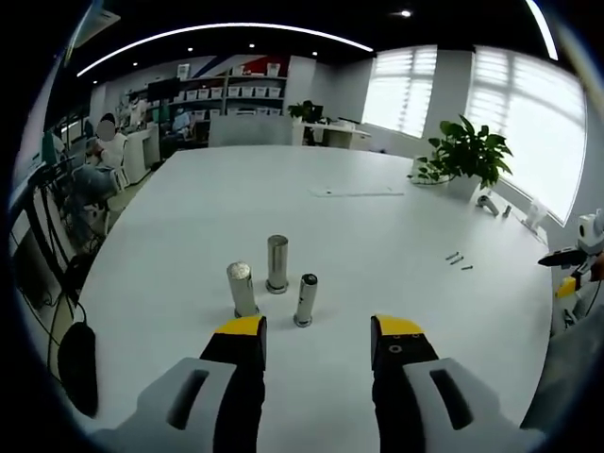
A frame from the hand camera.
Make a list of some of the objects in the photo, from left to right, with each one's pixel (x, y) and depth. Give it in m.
white storage box: [233, 92]; 3.468 m
silver metal cylinder: [239, 273]; 0.146 m
white storage box: [246, 92]; 3.586 m
white storage box: [260, 92]; 3.698 m
white storage box: [273, 69]; 3.474 m
white storage box: [274, 92]; 3.835 m
silver metal cylinder: [276, 282]; 0.207 m
silver metal cylinder: [309, 283]; 0.150 m
white window blind: [400, 83]; 2.539 m
green potted plant: [469, 158]; 0.580 m

